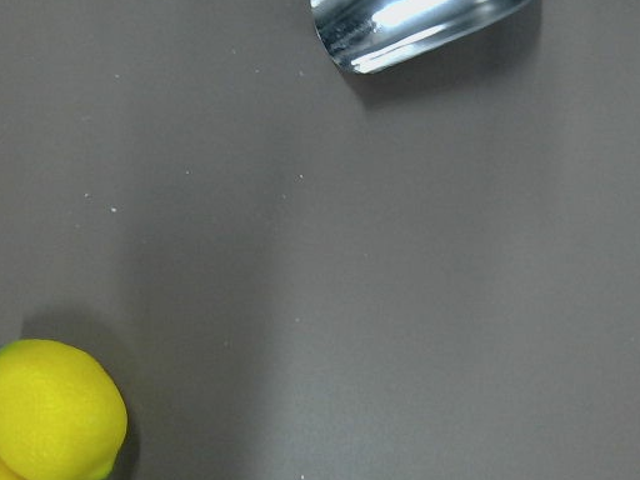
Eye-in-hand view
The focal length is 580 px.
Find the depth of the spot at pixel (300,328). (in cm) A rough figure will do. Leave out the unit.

35

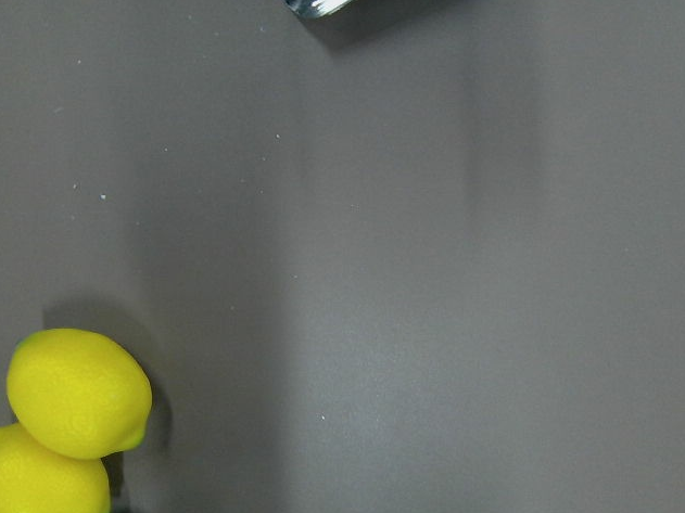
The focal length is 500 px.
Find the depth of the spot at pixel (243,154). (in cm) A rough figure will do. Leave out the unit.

31

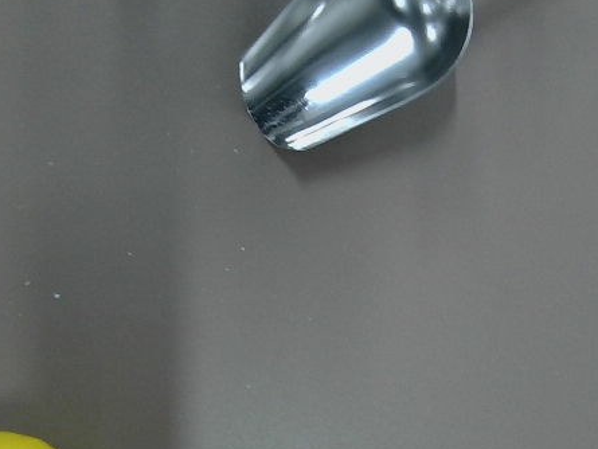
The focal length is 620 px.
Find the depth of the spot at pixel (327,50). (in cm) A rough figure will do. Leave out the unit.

38

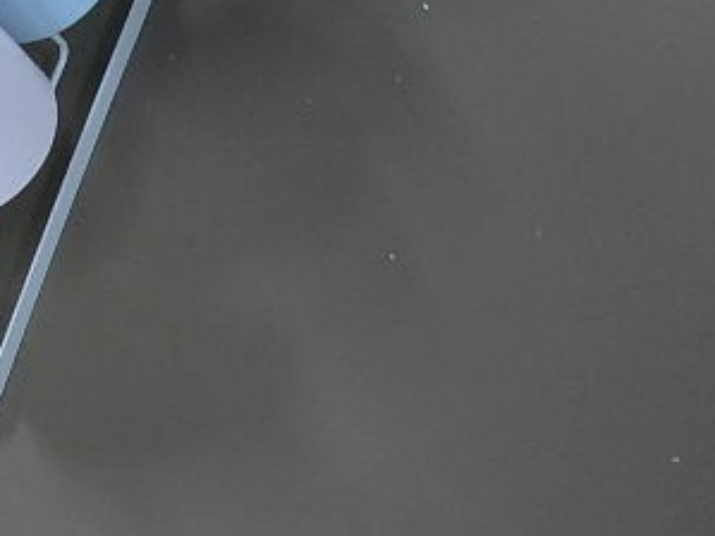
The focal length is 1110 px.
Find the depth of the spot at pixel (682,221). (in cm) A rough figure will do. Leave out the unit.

45

